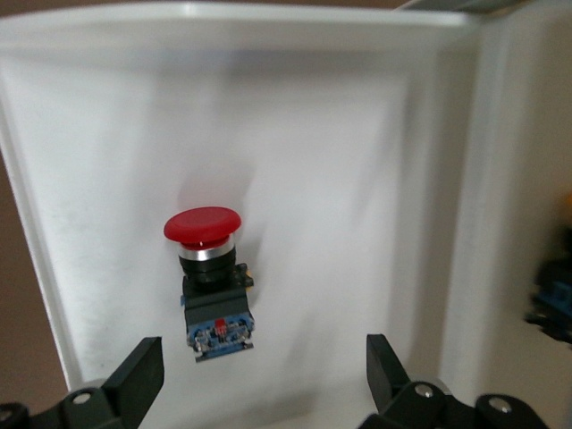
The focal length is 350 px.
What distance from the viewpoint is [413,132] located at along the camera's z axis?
235 mm

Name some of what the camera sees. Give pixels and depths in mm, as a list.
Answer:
- drawer floor [339, 179]: 229 mm
- red button [208, 268]: 186 mm

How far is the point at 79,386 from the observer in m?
0.216

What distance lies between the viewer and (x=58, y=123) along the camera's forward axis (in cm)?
17.7

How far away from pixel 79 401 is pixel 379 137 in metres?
0.206

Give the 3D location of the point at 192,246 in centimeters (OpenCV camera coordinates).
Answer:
(-5.0, 1.6, 18.2)

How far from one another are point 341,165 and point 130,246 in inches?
5.51

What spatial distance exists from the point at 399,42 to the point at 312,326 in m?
0.197

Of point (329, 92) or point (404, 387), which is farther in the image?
point (329, 92)

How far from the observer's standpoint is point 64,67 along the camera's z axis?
170 millimetres

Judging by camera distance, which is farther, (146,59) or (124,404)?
(146,59)

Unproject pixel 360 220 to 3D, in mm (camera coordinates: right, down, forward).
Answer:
(50, 3, 240)

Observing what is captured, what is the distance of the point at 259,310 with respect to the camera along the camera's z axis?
0.242m

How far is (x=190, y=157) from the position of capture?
7.85 inches

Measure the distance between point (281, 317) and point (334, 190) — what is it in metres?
0.098

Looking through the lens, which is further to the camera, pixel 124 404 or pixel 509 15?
pixel 509 15

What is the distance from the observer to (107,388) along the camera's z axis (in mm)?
112

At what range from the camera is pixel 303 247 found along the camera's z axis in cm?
23.5
